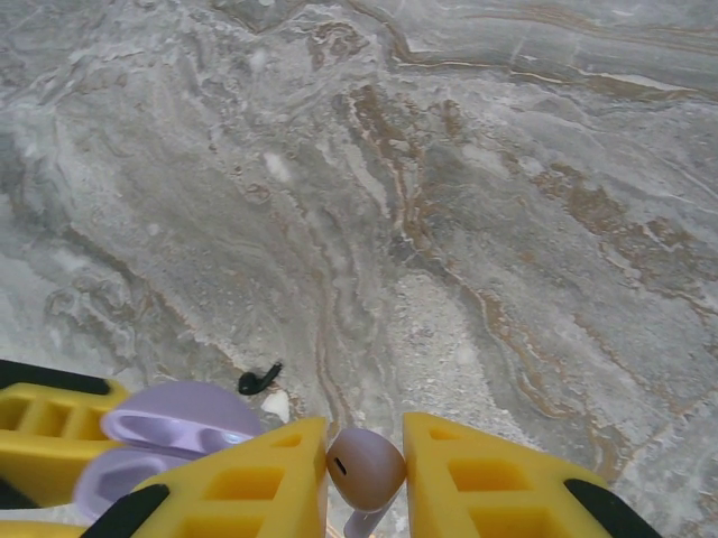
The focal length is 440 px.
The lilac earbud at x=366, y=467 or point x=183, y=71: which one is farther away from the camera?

point x=183, y=71

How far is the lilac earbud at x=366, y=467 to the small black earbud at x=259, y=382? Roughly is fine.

22 centimetres

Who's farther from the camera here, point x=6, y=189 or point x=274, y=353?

point x=6, y=189

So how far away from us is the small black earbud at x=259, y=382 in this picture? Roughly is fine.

30 centimetres

